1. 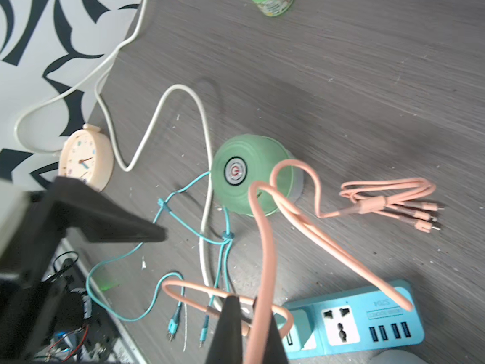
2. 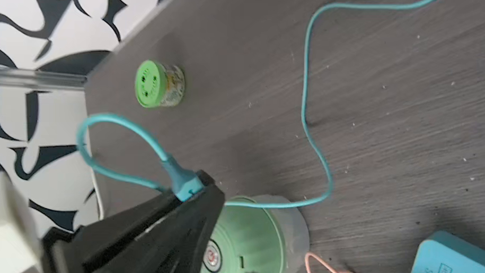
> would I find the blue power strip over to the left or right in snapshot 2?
right
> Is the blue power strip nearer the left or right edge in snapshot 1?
right
